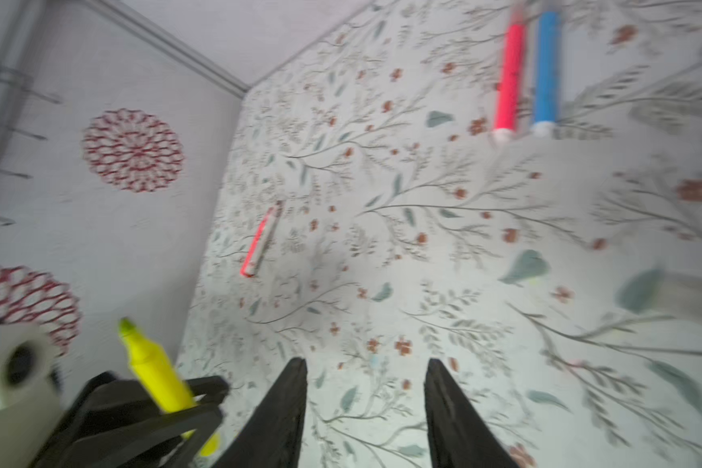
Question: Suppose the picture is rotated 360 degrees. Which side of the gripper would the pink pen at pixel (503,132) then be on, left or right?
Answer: Right.

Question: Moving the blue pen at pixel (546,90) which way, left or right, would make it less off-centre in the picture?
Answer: Left.

